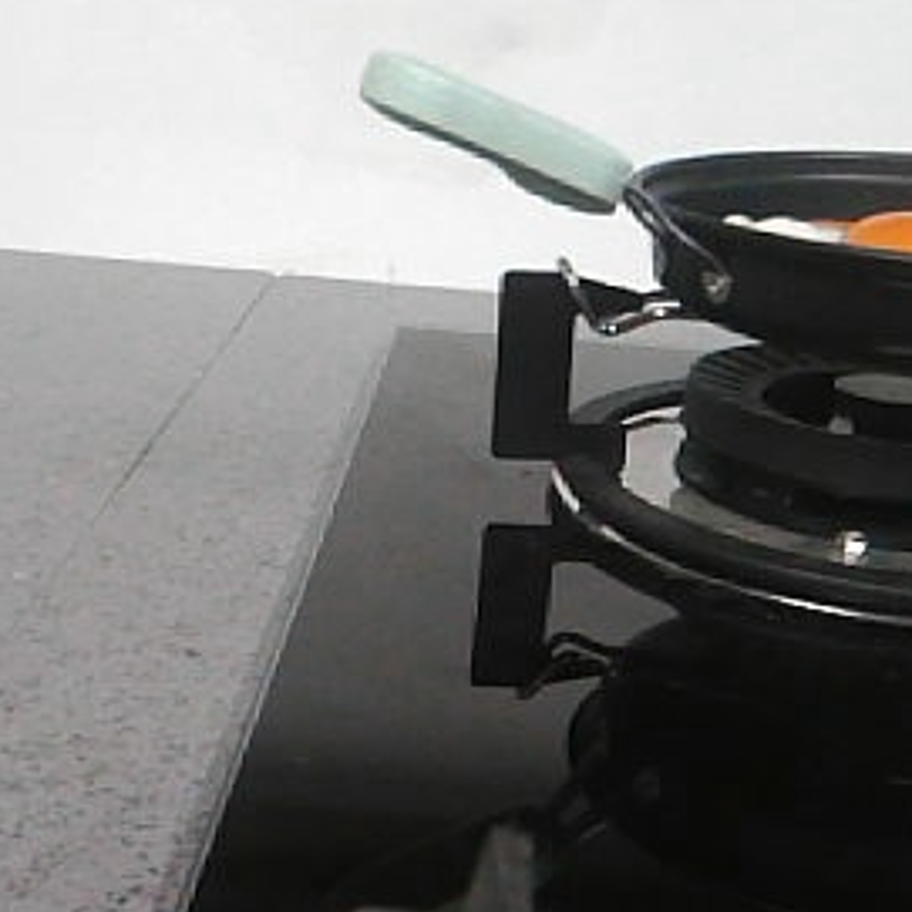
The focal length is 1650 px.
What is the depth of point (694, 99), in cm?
67.8
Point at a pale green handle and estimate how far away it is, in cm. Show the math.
Location: (556, 159)
Endpoints: (366, 65), (619, 192)
Apparent span = √((619 − 366)² + (192 − 65)²) = 283 px
Real span ≈ 6.2 cm
Depth = focal length × real span / apparent span = 1650 × 6.2 / 283 = 36.1 cm
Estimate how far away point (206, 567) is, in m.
0.404
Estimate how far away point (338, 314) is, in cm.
65.5
